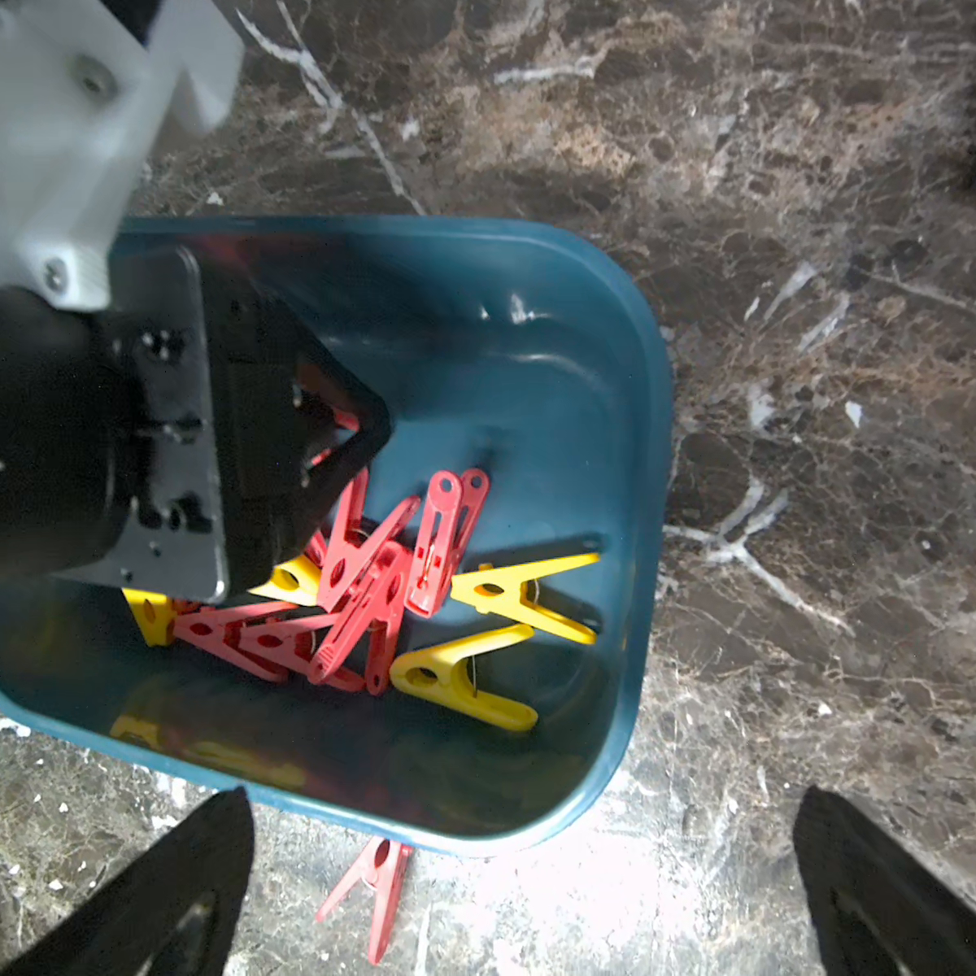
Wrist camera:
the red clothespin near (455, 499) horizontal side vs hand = Left
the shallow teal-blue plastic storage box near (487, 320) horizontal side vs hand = Left
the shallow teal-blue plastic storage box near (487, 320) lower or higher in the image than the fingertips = Higher
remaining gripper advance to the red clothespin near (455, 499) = 11.4 cm
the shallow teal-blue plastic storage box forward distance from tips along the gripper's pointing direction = 14.9 cm
